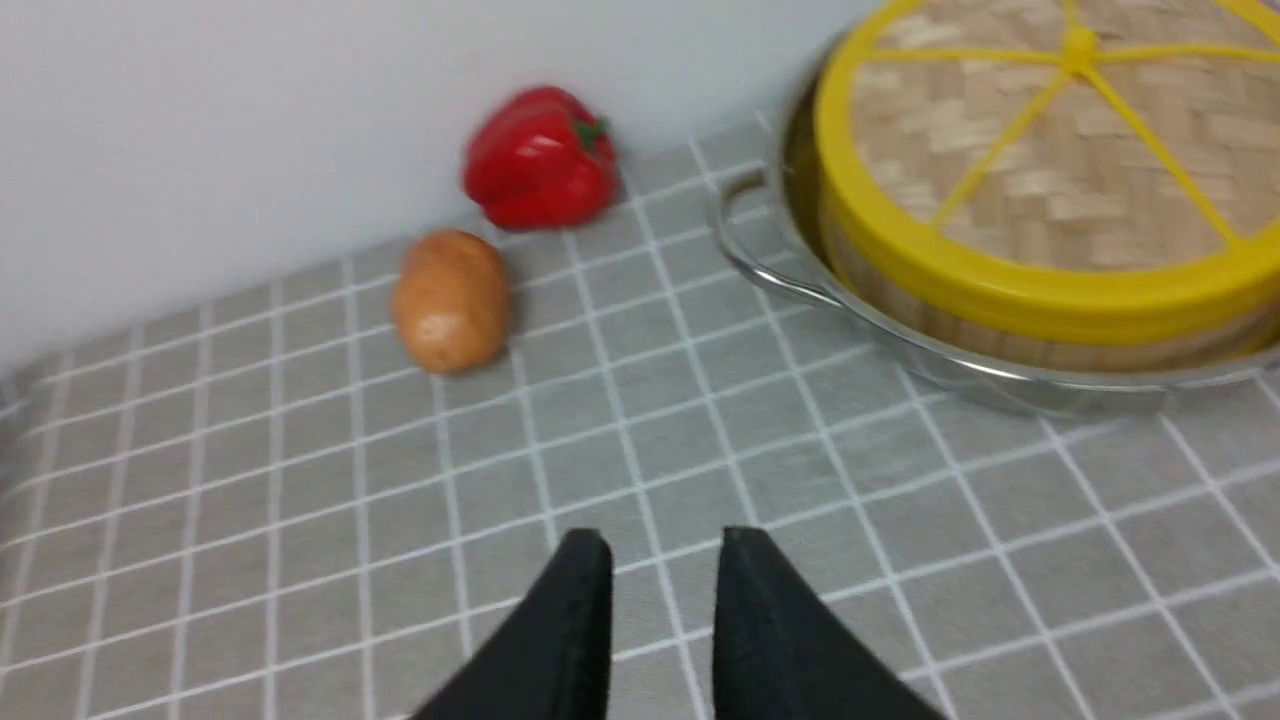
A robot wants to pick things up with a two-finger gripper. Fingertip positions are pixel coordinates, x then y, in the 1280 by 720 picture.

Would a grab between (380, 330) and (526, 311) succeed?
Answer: Yes

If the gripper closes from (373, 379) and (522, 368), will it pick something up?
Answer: No

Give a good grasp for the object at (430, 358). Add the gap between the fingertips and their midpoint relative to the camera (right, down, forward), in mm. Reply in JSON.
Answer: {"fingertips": [[383, 319], [527, 301]], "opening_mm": 83, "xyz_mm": [-104, -33, 494]}

